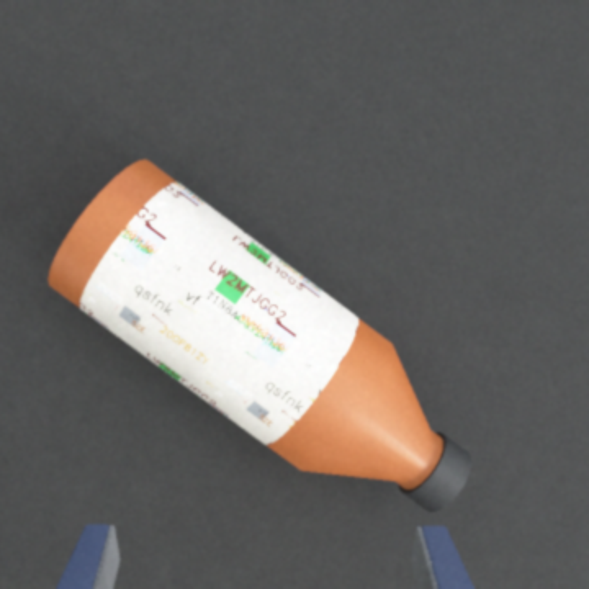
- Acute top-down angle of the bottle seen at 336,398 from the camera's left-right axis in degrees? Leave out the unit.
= 37
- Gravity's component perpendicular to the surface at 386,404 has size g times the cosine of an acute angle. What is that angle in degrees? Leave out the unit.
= 34
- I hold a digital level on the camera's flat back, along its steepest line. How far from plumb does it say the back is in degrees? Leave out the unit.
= 83
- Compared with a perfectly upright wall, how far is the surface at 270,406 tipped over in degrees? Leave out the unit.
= 58
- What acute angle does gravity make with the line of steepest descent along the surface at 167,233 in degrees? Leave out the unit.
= 68
